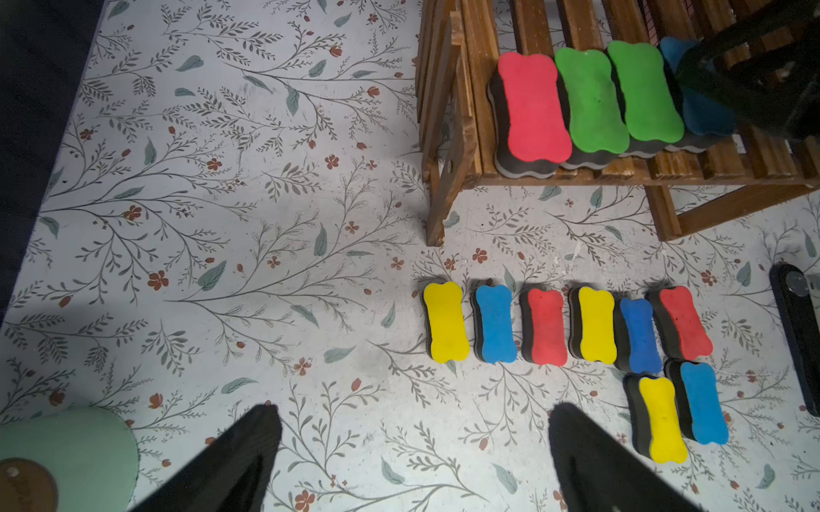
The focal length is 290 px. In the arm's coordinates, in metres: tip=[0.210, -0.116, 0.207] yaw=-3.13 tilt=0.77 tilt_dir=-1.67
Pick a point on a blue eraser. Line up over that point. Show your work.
Blue eraser: at (703, 118)
Spot straight below the gripper: (389, 371)
Error right in the image ≈ 0.184 m
Error up in the image ≈ 0.146 m
Image right, in the arm's axes = (cos(yaw), sin(yaw)) = (cos(-3.13), sin(-3.13)) = (-1.000, -0.012)
Image up, in the arm's axes = (-sin(yaw), cos(yaw)) = (0.012, -1.000)
Move = error right * image right + error up * image up = 0.184 * (-1.000, -0.012) + 0.146 * (0.012, -1.000) = (-0.182, -0.148) m
Goal = tip + move = (0.210, -0.116) + (-0.182, -0.148) = (0.028, -0.264) m
Length of the move = sqrt((-0.182)^2 + (-0.148)^2) = 0.235 m
Lined up already (within 0.02 m)? 0.235 >= 0.02, so no
